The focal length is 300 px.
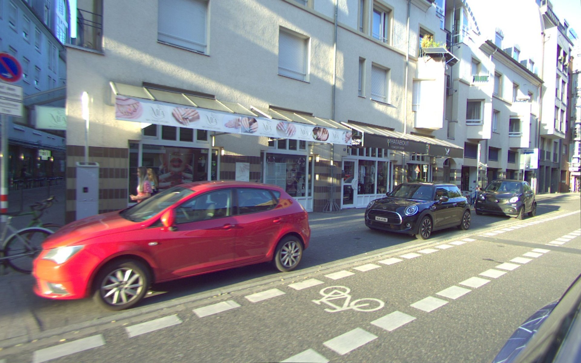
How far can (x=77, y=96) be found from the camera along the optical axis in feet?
23.3

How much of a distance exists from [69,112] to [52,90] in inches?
49.8

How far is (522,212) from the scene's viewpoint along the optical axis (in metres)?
11.8

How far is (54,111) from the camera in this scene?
8.18 m

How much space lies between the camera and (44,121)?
26.6 feet

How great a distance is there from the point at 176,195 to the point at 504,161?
26767mm

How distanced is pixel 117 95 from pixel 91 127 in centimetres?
148

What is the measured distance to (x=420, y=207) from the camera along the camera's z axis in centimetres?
758

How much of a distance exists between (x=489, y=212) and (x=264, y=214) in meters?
12.9

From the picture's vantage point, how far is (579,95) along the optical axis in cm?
3629

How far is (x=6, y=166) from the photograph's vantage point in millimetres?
22202

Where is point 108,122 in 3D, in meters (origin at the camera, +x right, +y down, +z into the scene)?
(-4.44, -1.33, 7.50)

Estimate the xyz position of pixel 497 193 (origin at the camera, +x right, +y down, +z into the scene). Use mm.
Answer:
(8735, 626, 12450)

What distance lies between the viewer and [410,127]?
1546cm

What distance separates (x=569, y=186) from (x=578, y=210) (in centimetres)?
2913

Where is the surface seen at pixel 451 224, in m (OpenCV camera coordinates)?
(4.70, 1.27, 8.56)

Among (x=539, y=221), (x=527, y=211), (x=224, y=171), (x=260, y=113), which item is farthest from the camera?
(x=527, y=211)

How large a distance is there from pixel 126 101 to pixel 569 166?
48238mm

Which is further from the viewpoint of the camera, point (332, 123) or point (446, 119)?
point (446, 119)

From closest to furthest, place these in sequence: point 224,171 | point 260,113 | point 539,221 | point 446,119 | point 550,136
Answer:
point 224,171, point 260,113, point 539,221, point 446,119, point 550,136

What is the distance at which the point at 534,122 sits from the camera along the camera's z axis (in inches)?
1095

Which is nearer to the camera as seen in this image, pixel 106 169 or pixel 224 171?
pixel 106 169

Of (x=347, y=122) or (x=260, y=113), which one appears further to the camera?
(x=347, y=122)
